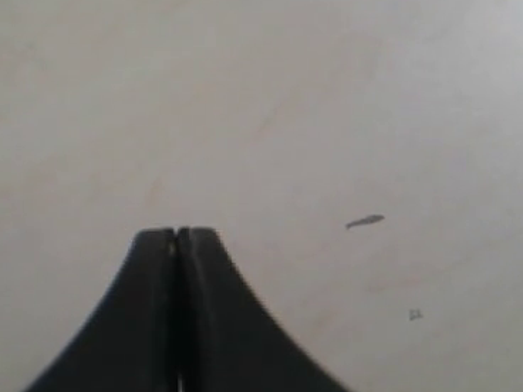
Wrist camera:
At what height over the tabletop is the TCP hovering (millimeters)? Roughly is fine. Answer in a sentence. The tips are 103mm up.
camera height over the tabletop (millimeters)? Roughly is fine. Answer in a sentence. The camera is at 223mm.
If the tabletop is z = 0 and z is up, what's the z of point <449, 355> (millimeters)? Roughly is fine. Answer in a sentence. Its height is 0mm.
